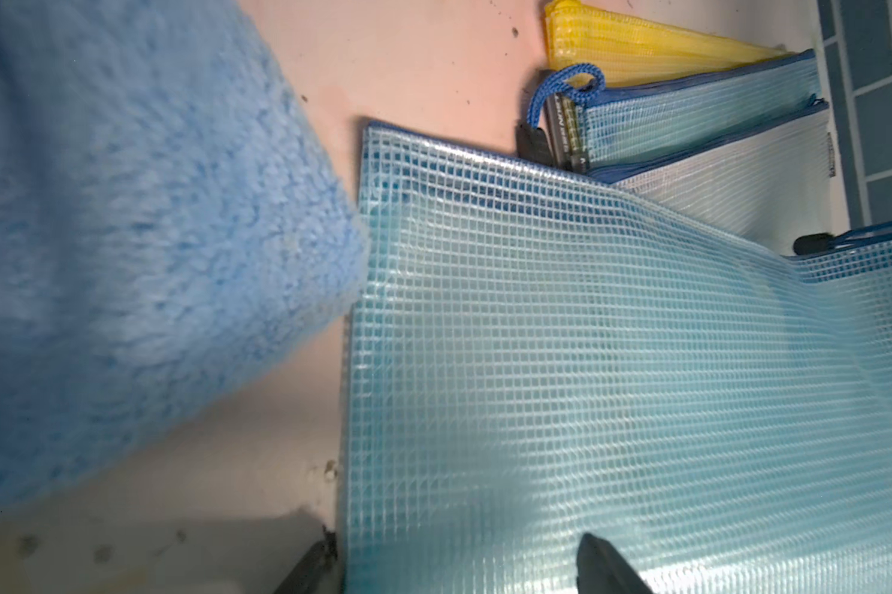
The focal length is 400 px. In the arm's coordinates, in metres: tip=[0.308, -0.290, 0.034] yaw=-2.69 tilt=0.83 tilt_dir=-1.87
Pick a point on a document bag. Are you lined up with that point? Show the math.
Document bag: pixel (614, 368)
Where the gripper would land if lowered vertically: (435, 529)
Gap right in the picture ≈ 0.064 m
Gap up in the picture ≈ 0.037 m
Picture right, in the arm's axes = (cos(yaw), sin(yaw)) = (cos(-2.69), sin(-2.69)) = (-0.900, -0.436)
Picture up, in the arm's axes = (-sin(yaw), cos(yaw)) = (0.436, -0.900)
Move = gap right × picture right + gap up × picture up = 0.064 × (-0.900, -0.436) + 0.037 × (0.436, -0.900) = (-0.041, -0.061) m
Goal = tip + move = (0.308, -0.290) + (-0.041, -0.061) = (0.267, -0.351) m
Distance to move = √((-0.041)² + (-0.061)²) = 0.073 m
Lined up (within 0.02 m)? 0.073 ≥ 0.02, so no
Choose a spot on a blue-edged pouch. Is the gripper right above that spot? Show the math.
Blue-edged pouch: pixel (701, 114)
Where the gripper would land if lowered vertically: (435, 529)
Gap right in the picture ≈ 0.168 m
Gap up in the picture ≈ 0.163 m
Picture right, in the arm's axes = (cos(yaw), sin(yaw)) = (cos(-2.69), sin(-2.69)) = (-0.900, -0.436)
Picture up, in the arm's axes = (-sin(yaw), cos(yaw)) = (0.436, -0.900)
Move = gap right × picture right + gap up × picture up = 0.168 × (-0.900, -0.436) + 0.163 × (0.436, -0.900) = (-0.080, -0.220) m
Goal = tip + move = (0.308, -0.290) + (-0.080, -0.220) = (0.228, -0.510) m
Distance to move = √((-0.080)² + (-0.220)²) = 0.234 m
Lined up (within 0.02 m)? 0.234 ≥ 0.02, so no
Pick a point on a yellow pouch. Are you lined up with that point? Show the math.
Yellow pouch: pixel (644, 51)
Where the gripper would land if lowered vertically: (435, 529)
Gap right in the picture ≈ 0.116 m
Gap up in the picture ≈ 0.175 m
Picture right, in the arm's axes = (cos(yaw), sin(yaw)) = (cos(-2.69), sin(-2.69)) = (-0.900, -0.436)
Picture up, in the arm's axes = (-sin(yaw), cos(yaw)) = (0.436, -0.900)
Move = gap right × picture right + gap up × picture up = 0.116 × (-0.900, -0.436) + 0.175 × (0.436, -0.900) = (-0.028, -0.208) m
Goal = tip + move = (0.308, -0.290) + (-0.028, -0.208) = (0.280, -0.498) m
Distance to move = √((-0.028)² + (-0.208)²) = 0.210 m
Lined up (within 0.02 m)? 0.210 ≥ 0.02, so no
